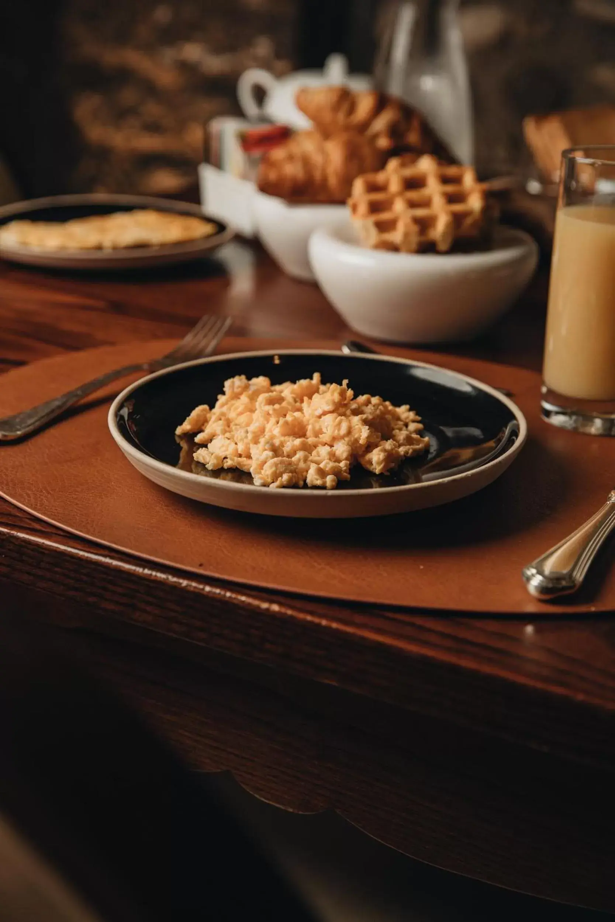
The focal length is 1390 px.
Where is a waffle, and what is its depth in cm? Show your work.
Pixel: (418, 205)
Endpoints: (349, 207), (484, 202)
Apparent size = sqrt((484 - 349)**2 + (207 - 202)**2) = 135 px
True size ~ 9.2 cm
Distance = focal length * true size / apparent size = 1390 * 9.2 / 135 = 94.7 cm
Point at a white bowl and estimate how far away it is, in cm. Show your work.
Pixel: (420, 284)
Endpoints: (318, 282), (525, 286)
Apparent size = sqrt((525 - 318)**2 + (286 - 282)**2) = 207 px
True size ~ 13.9 cm
Distance = focal length * true size / apparent size = 1390 * 13.9 / 207 = 93.3 cm
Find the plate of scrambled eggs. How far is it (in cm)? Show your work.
Pixel: (315, 434)
Endpoints: (109, 423), (522, 438)
Apparent size = sqrt((522 - 109)**2 + (438 - 423)**2) = 413 px
True size ~ 20.9 cm
Distance = focal length * true size / apparent size = 1390 * 20.9 / 413 = 70.3 cm
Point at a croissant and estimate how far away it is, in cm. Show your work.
Pixel: (370, 119)
Endpoints: (297, 95), (450, 154)
Apparent size = sqrt((450 - 297)**2 + (154 - 95)**2) = 164 px
True size ~ 12.9 cm
Distance = focal length * true size / apparent size = 1390 * 12.9 / 164 = 109.3 cm
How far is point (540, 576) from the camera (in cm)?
61.1
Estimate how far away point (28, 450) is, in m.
0.726
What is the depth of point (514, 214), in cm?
112.6
